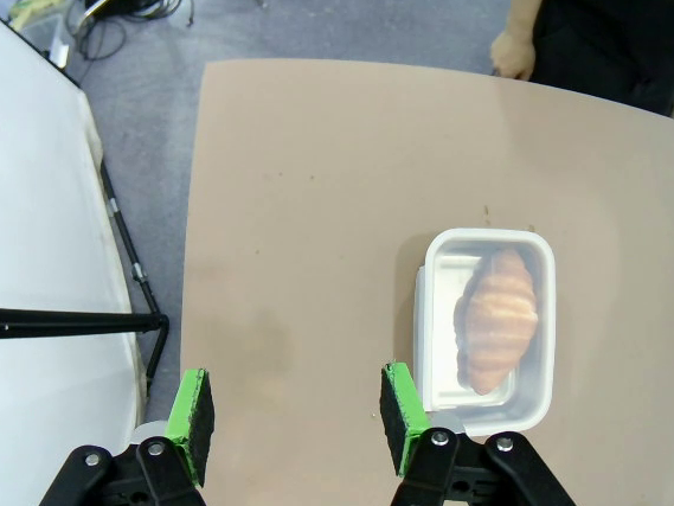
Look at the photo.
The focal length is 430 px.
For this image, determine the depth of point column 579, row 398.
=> 42.4 cm
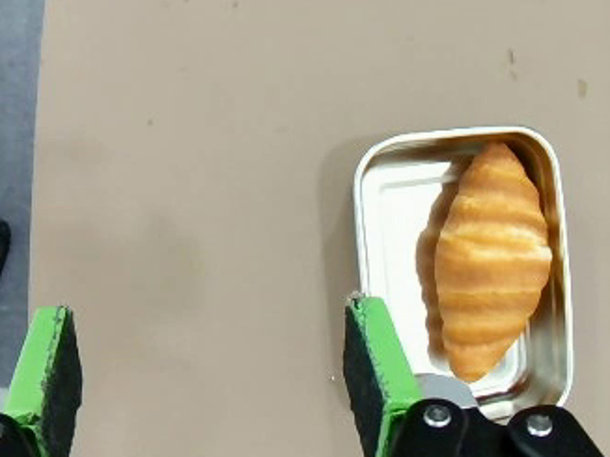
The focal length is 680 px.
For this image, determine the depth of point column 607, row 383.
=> 45.2 cm
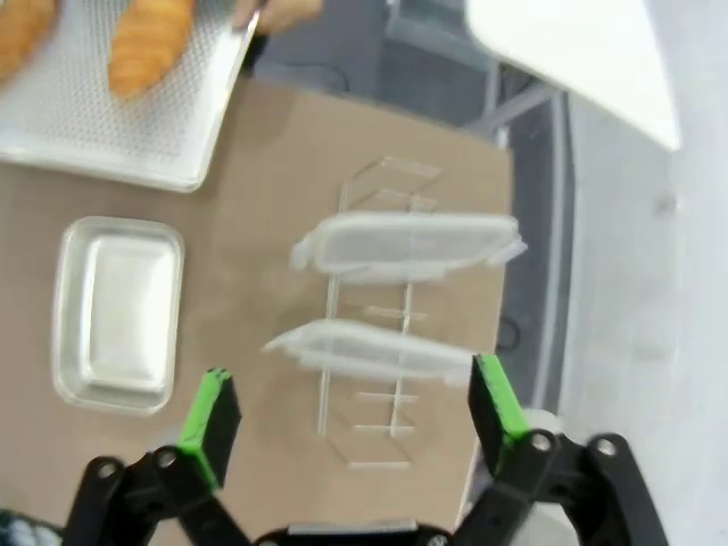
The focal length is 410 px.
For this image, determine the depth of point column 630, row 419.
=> 116.9 cm
